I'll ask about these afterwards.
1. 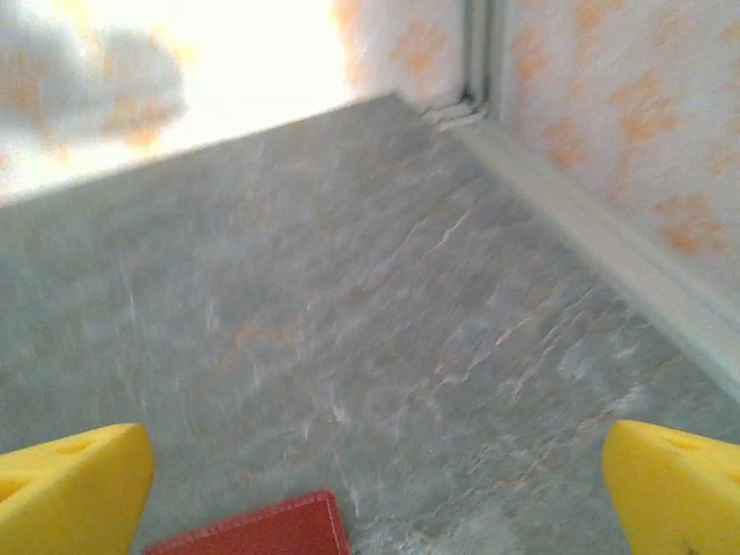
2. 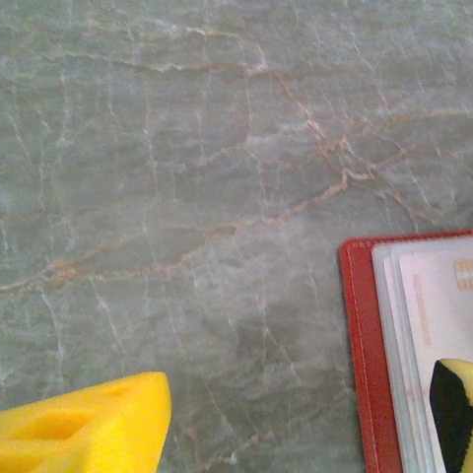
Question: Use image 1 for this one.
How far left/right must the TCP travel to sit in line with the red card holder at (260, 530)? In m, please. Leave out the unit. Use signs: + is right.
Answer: -0.045

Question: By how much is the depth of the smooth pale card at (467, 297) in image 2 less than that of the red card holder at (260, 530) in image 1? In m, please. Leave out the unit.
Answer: 0.023

